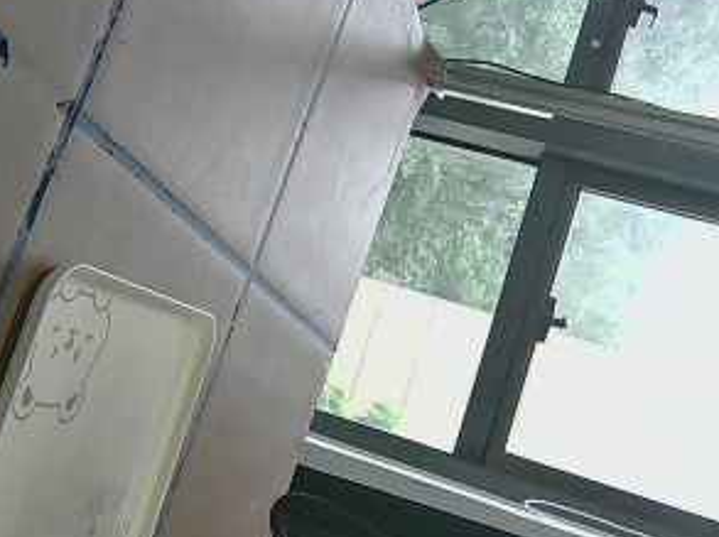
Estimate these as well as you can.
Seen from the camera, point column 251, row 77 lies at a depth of 92 cm.
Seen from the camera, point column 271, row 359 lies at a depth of 119 cm.
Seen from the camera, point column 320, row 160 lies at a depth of 116 cm.
